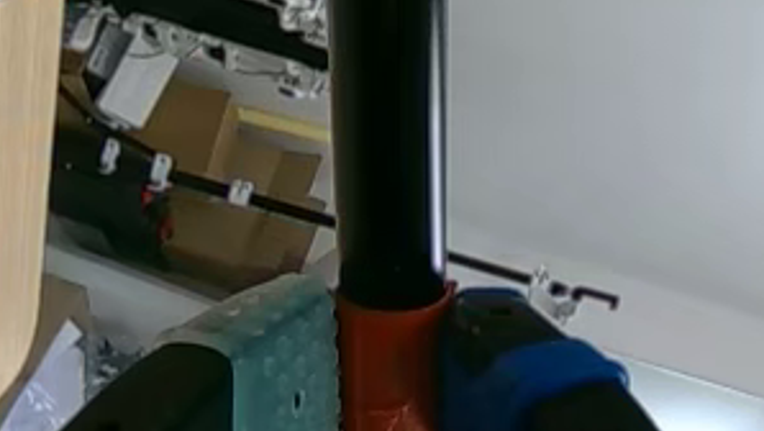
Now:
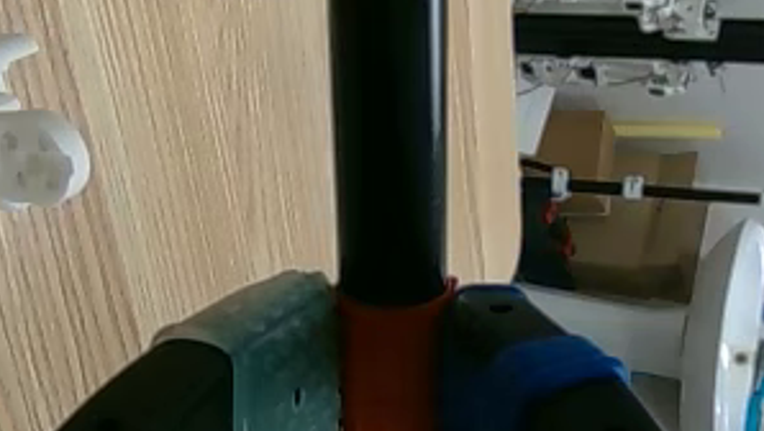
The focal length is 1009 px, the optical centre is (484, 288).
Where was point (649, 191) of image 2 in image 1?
[257, 200]
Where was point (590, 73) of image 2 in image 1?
[220, 54]
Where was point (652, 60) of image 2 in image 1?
[287, 59]
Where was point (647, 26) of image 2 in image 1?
[287, 25]
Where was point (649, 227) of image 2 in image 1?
[253, 232]
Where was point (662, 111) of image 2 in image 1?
[291, 109]
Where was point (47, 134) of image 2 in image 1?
out of view
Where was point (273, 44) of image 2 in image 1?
out of view
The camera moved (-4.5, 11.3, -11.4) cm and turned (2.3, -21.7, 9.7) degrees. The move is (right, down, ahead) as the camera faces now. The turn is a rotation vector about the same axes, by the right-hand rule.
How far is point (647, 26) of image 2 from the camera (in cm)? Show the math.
In image 1: (287, 25)
Lens distortion: small
Corrected for the turn = (287, 25) rotated by (-2.3, 21.7, -9.7) degrees = (634, 74)
Parallax in y = 74 - 26 = 48 px
Pixels from centre = 74 - 288 = -214 px
Depth = (focal length * move down - pixels from centre * move ahead) / parallax = (1009 * 11.3 - (-214) * (-11.4)) / 48 = (11401.7 - 2439.6) / 48 = 8962.1 / 48 = 186.7 cm
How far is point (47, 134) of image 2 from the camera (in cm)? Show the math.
In image 1: out of view, so can't triangulate
Estimated depth: about 24.8 cm
